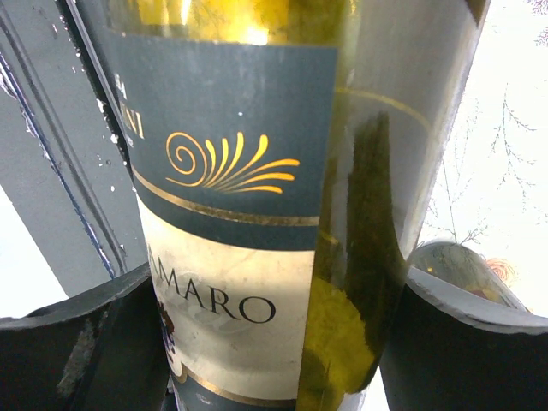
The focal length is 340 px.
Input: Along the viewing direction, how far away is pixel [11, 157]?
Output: In this image, the depth of pixel [11, 157] is roughly 28.0 cm.
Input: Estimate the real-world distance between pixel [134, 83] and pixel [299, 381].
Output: From pixel [134, 83] to pixel [299, 381] it is 7.6 cm.
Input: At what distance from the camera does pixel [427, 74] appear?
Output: In camera coordinates, pixel [427, 74] has a depth of 6.0 cm.
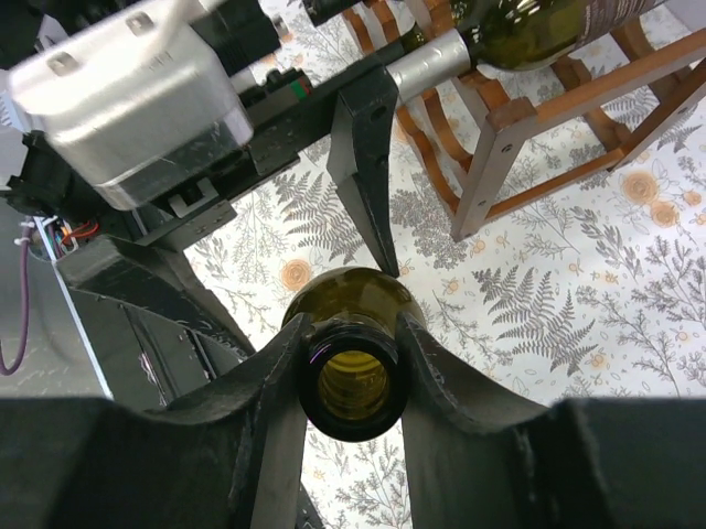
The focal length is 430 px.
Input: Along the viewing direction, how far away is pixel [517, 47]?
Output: In this image, the depth of pixel [517, 47] is roughly 27.8 cm.
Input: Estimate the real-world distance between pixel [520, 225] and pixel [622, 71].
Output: From pixel [520, 225] to pixel [622, 71] it is 25.0 cm.
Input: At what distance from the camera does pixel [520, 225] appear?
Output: In camera coordinates, pixel [520, 225] has a depth of 52.1 cm.
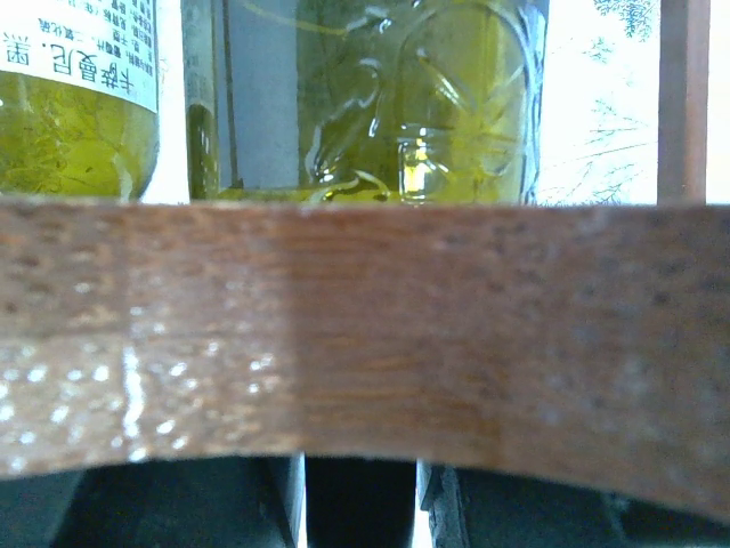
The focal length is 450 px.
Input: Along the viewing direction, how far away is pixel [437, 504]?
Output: In this image, the depth of pixel [437, 504] is roughly 8.0 cm.
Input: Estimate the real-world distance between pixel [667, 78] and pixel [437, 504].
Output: From pixel [667, 78] to pixel [437, 504] it is 29.2 cm.
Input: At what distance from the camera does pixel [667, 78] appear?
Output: In camera coordinates, pixel [667, 78] has a depth of 26.0 cm.
